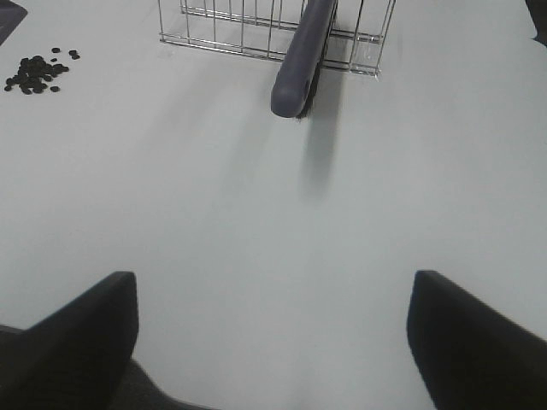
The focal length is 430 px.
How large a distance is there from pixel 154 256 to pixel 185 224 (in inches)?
1.64

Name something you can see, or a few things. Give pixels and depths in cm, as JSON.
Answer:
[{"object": "brush", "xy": [299, 60], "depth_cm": 36.3}, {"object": "beans", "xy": [36, 73], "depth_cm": 52.1}]

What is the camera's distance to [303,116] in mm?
508

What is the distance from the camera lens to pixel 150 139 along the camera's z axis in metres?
0.47

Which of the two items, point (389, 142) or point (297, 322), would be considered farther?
point (389, 142)

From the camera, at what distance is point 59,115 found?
1.575 ft

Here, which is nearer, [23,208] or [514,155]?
[23,208]

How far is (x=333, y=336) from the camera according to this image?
0.34 metres

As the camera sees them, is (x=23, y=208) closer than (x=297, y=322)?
No

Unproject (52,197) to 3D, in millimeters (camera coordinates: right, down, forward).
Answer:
(-210, 7, 410)

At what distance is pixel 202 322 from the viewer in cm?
34.4

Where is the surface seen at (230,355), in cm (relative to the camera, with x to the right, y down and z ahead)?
(-3.3, 12.7, 33.0)

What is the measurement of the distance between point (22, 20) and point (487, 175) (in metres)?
0.62

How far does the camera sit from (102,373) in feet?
0.32

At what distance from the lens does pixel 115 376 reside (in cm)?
10.5

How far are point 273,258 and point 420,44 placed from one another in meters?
0.42

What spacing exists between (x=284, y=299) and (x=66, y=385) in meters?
0.29

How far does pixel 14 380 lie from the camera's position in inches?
2.63
